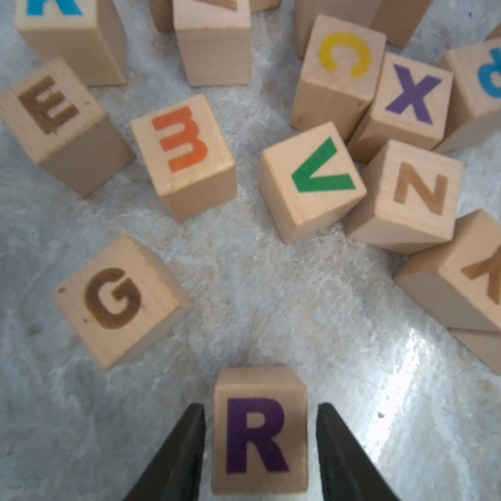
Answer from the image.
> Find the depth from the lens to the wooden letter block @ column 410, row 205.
Close to 10.1 centimetres.
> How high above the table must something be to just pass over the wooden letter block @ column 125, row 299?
It reaches 3.0 centimetres.
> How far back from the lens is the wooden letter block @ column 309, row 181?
Depth: 10.0 centimetres.
